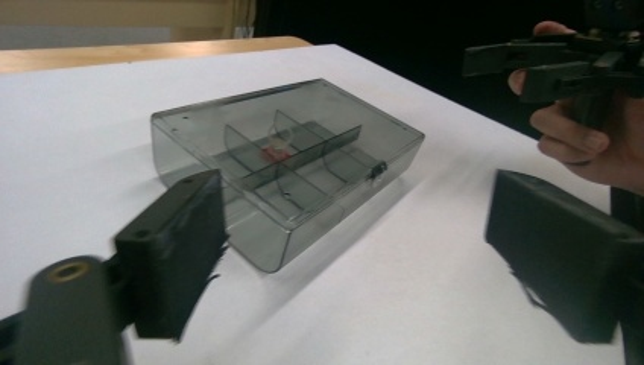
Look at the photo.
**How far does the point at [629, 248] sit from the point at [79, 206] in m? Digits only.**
0.248

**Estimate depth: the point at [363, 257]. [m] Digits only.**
0.227

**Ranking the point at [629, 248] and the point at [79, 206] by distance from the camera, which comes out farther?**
point at [79, 206]

